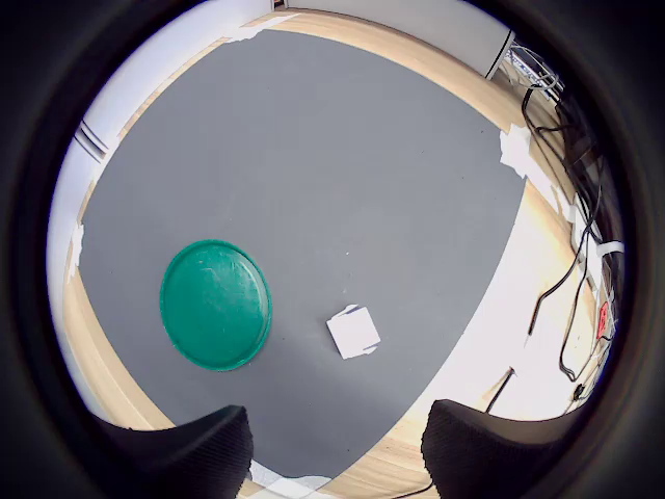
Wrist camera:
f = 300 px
- Sweeping a sheet leftward across the whole view, which ends up covered first: the white terminal or the green lid?
- the white terminal
- Slicing the image top to bottom at a point between the white terminal and the green lid, would the green lid be in the left or right half?
- left
- Held at the same distance in front of a wrist camera, which would block more of the view, the green lid or the white terminal?
- the green lid
- If each had a box made to fit it snugly and you swapped their boxes, which would not fit in its new box, the white terminal or the green lid?
- the green lid
